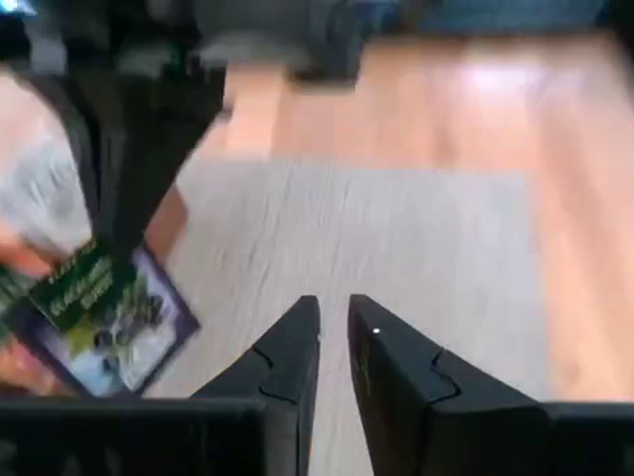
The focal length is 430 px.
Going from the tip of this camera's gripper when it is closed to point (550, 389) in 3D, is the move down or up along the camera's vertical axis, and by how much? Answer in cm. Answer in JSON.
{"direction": "down", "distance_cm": 6.7}

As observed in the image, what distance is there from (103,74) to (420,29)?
384mm

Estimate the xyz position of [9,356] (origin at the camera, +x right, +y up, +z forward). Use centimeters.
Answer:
(-16.5, -6.3, 21.9)

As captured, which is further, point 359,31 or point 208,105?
point 208,105

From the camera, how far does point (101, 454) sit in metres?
0.035

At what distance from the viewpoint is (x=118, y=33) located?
15.4 centimetres

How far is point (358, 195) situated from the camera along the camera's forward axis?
13.30 inches

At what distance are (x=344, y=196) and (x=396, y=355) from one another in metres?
0.269

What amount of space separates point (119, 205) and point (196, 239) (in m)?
0.154

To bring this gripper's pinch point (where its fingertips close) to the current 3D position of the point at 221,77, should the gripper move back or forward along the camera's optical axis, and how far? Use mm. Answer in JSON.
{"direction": "forward", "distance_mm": 61}

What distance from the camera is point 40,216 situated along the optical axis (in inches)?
10.43

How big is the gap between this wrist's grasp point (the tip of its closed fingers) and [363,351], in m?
0.021

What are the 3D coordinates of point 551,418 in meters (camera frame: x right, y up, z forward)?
(0.020, -0.016, 0.038)

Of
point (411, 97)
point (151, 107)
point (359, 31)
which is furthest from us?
point (411, 97)

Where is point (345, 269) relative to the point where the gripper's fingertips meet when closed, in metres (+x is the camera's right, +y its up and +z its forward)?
(0.015, -0.002, 0.191)

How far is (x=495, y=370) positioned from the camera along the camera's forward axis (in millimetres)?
257

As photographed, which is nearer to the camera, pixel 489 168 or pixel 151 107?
pixel 151 107

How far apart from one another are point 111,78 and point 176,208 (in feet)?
0.571

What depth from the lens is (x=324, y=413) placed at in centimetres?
24.7

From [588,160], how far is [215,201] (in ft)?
0.974

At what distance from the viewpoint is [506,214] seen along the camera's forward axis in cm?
32.0

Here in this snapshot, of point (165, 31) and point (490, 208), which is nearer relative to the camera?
point (165, 31)

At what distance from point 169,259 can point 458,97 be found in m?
0.290

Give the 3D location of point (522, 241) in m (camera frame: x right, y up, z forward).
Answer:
(0.144, -0.002, 0.307)

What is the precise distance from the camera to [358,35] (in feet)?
0.456

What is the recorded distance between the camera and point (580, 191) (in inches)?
12.98

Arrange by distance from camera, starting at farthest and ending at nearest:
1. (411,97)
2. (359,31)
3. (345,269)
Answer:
(411,97)
(345,269)
(359,31)
